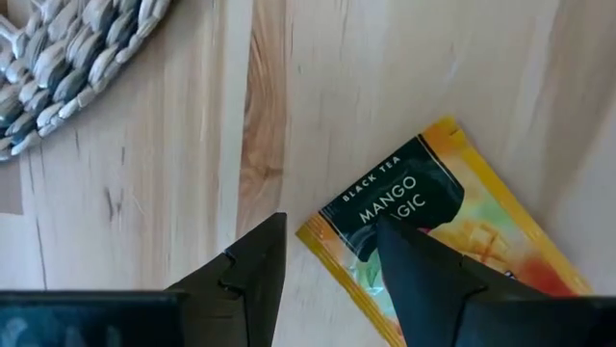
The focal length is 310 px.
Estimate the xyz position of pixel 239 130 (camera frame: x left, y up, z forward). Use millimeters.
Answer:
(22, 14, 97)

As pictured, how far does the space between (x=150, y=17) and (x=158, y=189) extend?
0.05 metres

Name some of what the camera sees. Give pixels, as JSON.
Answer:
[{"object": "glossy orange-edged sachet", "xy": [433, 231]}]

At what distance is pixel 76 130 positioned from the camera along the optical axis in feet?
0.34

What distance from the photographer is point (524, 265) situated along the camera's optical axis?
0.10 m

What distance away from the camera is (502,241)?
0.10 meters

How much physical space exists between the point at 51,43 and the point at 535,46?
14.4cm

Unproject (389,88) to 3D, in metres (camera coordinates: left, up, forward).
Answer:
(-0.023, 0.025, 0.090)

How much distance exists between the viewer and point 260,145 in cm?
9.8

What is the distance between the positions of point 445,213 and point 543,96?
4.2cm

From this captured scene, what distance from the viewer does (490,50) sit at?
0.09 m

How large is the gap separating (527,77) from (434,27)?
3.0 centimetres

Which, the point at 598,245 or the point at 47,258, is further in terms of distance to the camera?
the point at 47,258

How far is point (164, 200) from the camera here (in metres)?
0.10

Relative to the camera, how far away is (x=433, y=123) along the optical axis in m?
0.09

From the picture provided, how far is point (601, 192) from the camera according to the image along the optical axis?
0.09 metres
